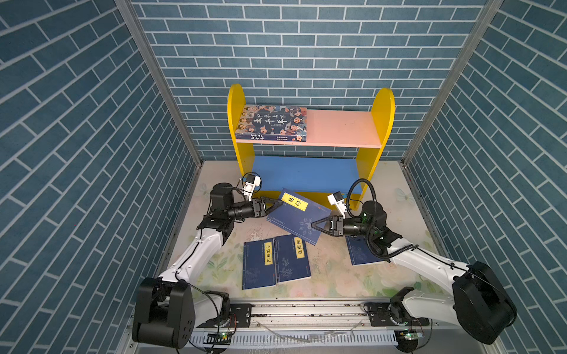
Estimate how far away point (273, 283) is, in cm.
81.2
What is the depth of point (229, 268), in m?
0.861
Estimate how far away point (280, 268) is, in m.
0.849
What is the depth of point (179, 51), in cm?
84.9
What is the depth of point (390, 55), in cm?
85.3
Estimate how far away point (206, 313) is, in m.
0.575
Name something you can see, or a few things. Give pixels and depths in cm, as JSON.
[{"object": "colourful illustrated thick book", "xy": [254, 123], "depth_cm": 75.7}, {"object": "blue book", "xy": [259, 267], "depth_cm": 85.2}]
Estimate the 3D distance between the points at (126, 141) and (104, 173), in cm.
14.0
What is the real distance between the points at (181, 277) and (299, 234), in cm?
37.5
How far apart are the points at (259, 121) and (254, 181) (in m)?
0.212
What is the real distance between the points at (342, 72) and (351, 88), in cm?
9.2
